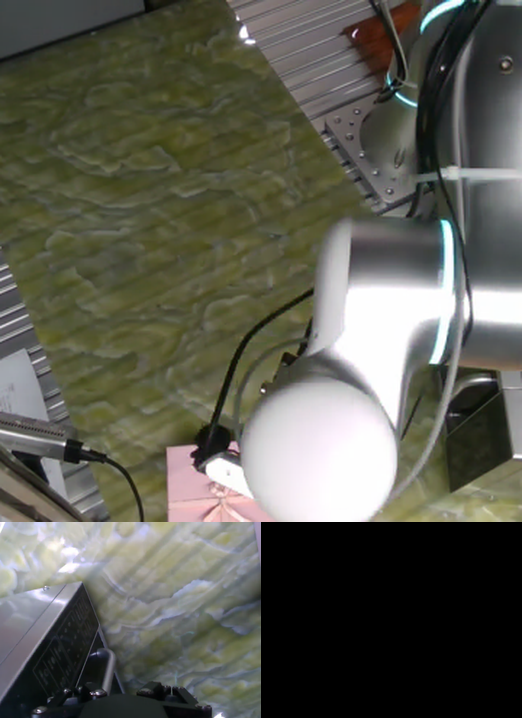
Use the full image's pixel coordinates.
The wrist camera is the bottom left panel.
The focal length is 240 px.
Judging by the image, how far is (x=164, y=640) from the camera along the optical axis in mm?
429

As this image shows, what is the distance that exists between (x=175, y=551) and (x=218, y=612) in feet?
0.397

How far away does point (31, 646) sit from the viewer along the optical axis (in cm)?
22.9

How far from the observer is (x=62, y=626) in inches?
10.94

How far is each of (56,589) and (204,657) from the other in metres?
0.274

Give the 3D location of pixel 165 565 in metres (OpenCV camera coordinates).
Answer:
(0.052, -0.080, 0.363)

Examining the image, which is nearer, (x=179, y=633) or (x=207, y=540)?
(x=207, y=540)

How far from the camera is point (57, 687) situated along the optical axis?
0.246 meters

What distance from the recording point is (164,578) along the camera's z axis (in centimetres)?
37.4

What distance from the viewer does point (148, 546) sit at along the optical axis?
1.157 ft

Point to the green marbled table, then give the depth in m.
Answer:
[179,615], 0.402 m

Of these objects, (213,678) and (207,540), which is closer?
(207,540)

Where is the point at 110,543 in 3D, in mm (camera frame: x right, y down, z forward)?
(-29, -111, 356)

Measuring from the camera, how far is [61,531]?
0.354 m

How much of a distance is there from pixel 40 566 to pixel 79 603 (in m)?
0.107

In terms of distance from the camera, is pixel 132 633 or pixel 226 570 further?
pixel 132 633

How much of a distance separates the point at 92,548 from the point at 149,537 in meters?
0.086

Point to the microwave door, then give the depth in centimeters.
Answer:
(62,660), 26.4 centimeters

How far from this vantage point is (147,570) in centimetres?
37.0
